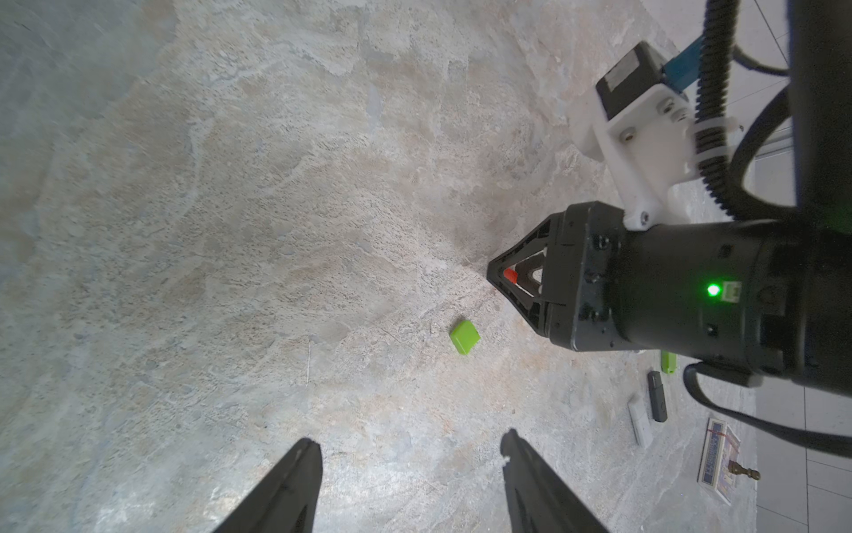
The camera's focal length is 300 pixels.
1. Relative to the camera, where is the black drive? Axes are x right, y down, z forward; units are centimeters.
(27.6, 12.5, 33.6)
